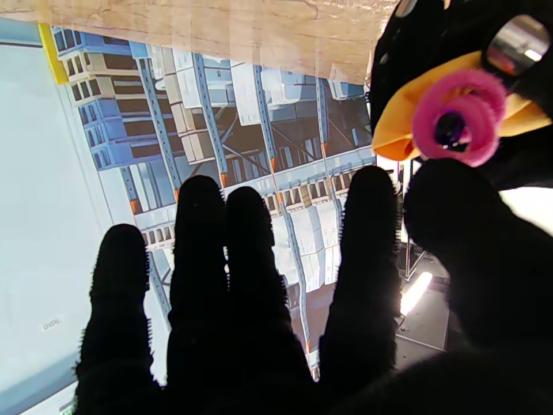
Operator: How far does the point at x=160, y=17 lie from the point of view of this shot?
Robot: Roughly 346 mm.
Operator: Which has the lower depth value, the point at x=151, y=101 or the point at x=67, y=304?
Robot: The point at x=67, y=304.
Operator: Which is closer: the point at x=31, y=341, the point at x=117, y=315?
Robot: The point at x=117, y=315.
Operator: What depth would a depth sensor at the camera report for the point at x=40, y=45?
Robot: Roughly 341 mm.
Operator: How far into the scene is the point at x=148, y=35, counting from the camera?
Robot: Roughly 400 mm.
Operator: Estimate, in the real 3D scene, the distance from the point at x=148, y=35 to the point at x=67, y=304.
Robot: Roughly 353 mm.
